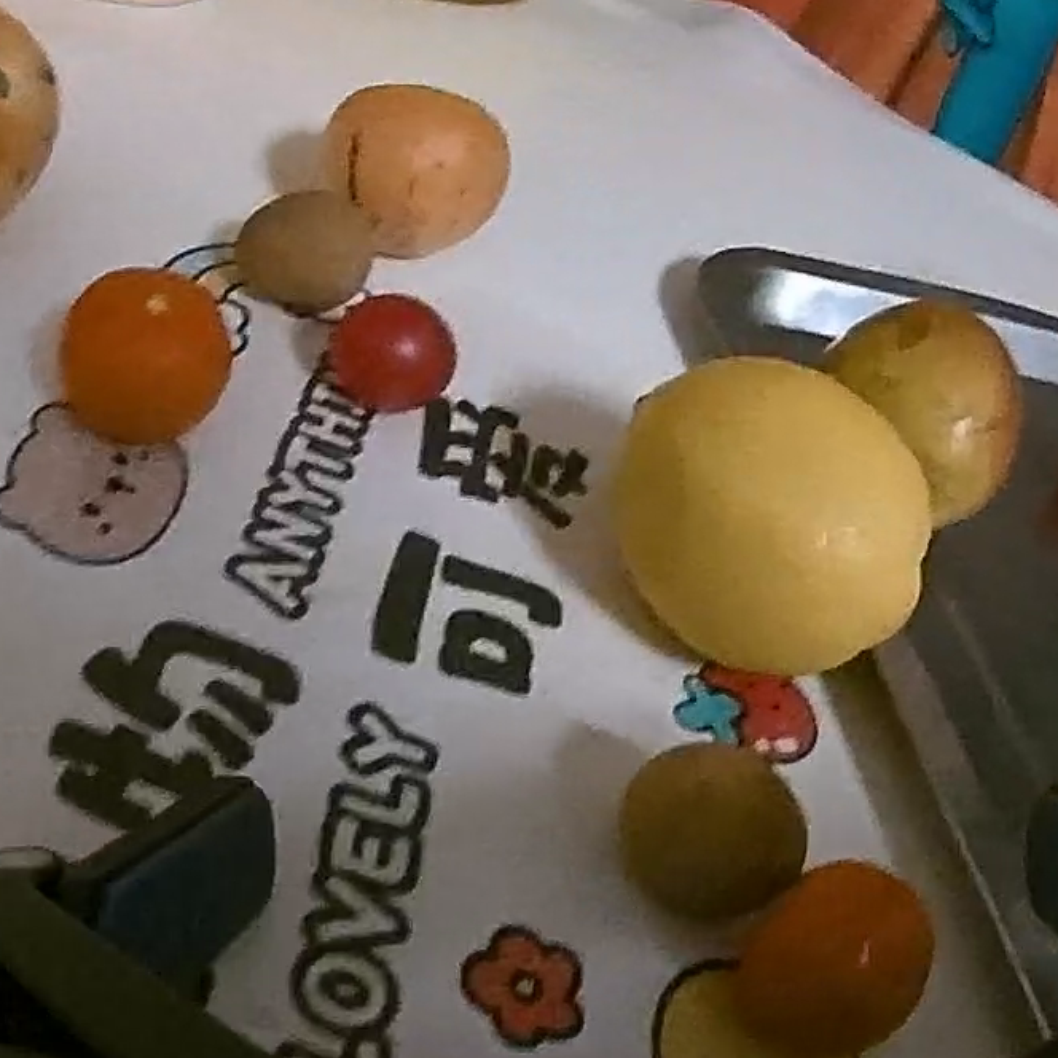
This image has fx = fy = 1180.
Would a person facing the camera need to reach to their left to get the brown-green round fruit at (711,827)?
yes
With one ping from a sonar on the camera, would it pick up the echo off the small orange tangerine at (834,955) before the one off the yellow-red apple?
yes
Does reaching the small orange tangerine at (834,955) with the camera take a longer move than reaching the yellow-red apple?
no
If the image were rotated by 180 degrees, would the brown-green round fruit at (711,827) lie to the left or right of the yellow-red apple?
right
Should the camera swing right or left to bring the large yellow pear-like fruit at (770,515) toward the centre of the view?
right
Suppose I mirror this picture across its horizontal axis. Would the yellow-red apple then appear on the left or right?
right
